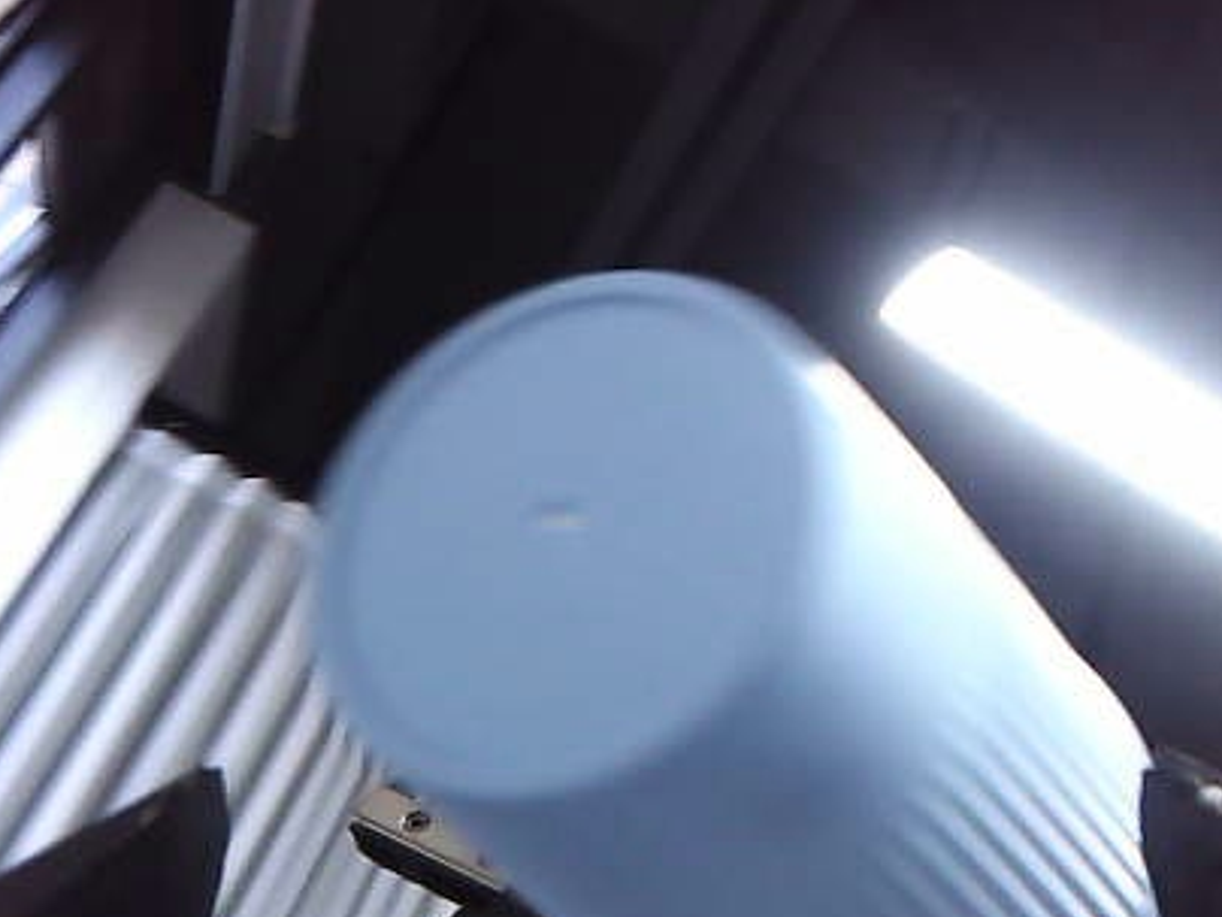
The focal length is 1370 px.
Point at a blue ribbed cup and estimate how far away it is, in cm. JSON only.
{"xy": [666, 615], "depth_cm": 14.6}
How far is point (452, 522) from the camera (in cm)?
16.3
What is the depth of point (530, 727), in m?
0.146
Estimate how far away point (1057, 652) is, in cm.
17.2
